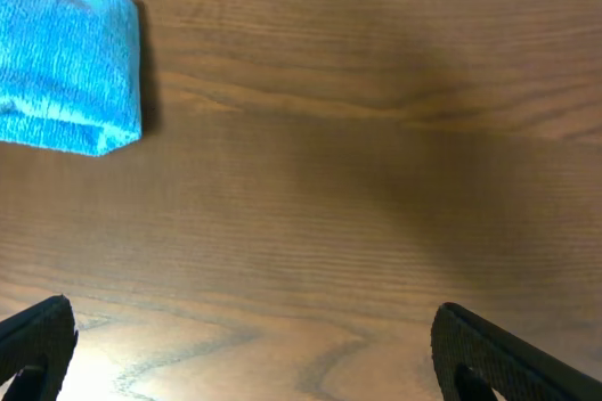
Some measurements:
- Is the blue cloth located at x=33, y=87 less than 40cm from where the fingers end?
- Yes
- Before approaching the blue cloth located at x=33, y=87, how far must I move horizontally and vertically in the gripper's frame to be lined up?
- Left: 16.3cm, up: 3.0cm
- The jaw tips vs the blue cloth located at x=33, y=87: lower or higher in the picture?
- Lower
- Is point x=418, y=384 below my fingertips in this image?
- Yes
